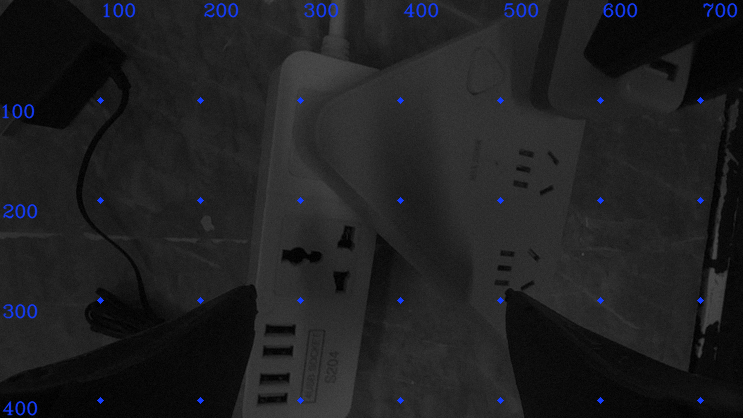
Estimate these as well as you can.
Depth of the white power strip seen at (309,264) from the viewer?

around 18.3 centimetres

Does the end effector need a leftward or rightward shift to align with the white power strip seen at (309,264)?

left

